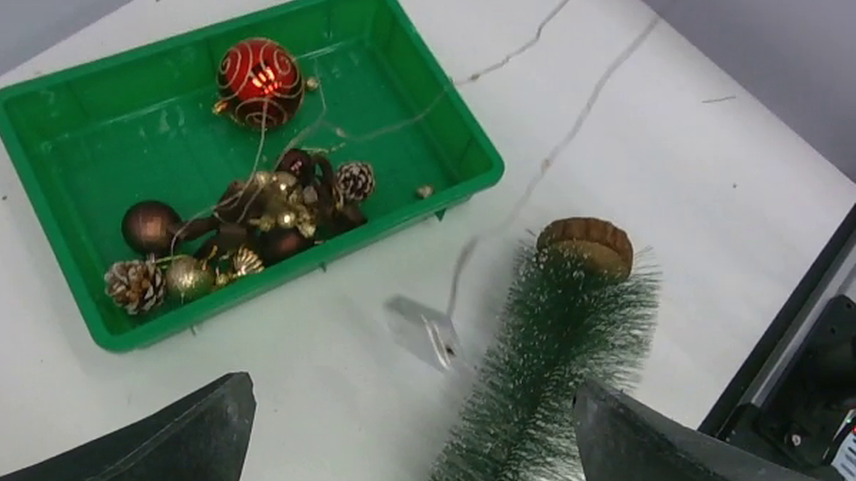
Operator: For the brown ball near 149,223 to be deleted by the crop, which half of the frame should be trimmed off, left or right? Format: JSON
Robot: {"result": "left"}
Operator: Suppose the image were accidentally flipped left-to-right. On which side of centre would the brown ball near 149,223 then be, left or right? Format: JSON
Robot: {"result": "right"}
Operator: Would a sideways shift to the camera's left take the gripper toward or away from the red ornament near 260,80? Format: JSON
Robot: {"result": "toward"}
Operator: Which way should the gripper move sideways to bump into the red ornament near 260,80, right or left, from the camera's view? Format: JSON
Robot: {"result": "left"}
